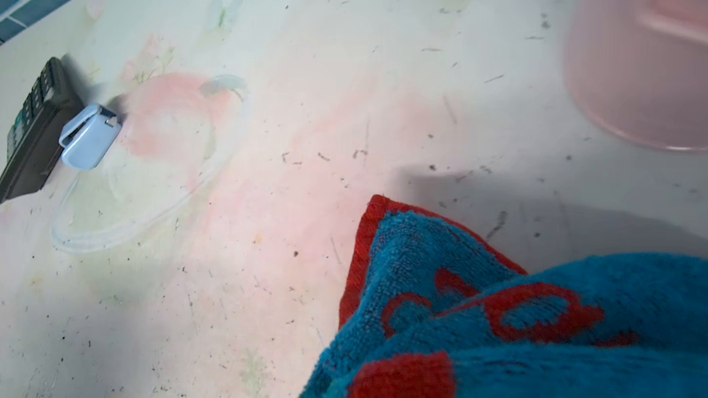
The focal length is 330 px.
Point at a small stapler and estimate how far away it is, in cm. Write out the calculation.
Position in the image: (88, 135)
Endpoints: (67, 164), (106, 108)
Size in the image = √((106 − 67)² + (164 − 108)²) = 68 px
Actual size ≈ 6.3 cm
Distance = focal length × actual size / size in the image = 330 × 6.3 / 68 = 30.6 cm
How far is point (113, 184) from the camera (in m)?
0.316
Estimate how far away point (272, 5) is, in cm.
26.3
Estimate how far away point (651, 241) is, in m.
0.136
